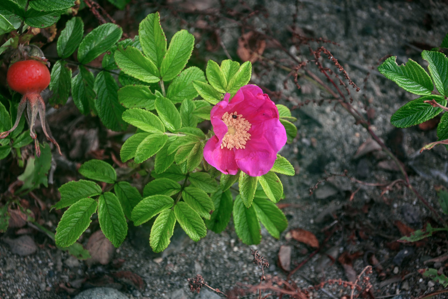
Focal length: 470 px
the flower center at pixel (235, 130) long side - 2.8 cm
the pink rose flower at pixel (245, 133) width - 6.5 cm
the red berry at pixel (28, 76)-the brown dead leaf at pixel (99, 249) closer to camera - the red berry
